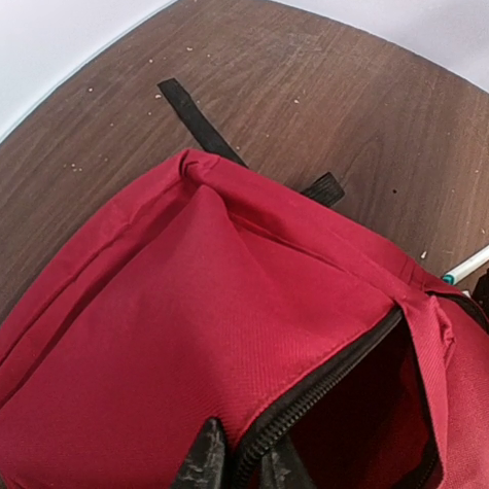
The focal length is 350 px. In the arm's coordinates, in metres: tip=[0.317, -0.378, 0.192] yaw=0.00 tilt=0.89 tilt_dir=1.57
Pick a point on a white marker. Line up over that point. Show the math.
White marker: pixel (475, 262)
Where the gripper would land: (241, 431)
Gap right in the image ≈ 0.242 m
Gap up in the image ≈ 0.132 m
Image right, in the arm's axes = (cos(yaw), sin(yaw)) = (cos(0.00), sin(0.00)) = (1.000, 0.000)
Image up, in the arm's axes = (-sin(yaw), cos(yaw)) = (0.000, 1.000)
Move = gap right × image right + gap up × image up = 0.242 × (1.000, 0.000) + 0.132 × (0.000, 1.000) = (0.242, 0.132) m
Goal = tip + move = (0.317, -0.378) + (0.242, 0.132) = (0.559, -0.246) m
Length of the move = √(0.242² + 0.132²) = 0.276 m
Already lined up (within 0.02 m)? 0.276 ≥ 0.02, so no
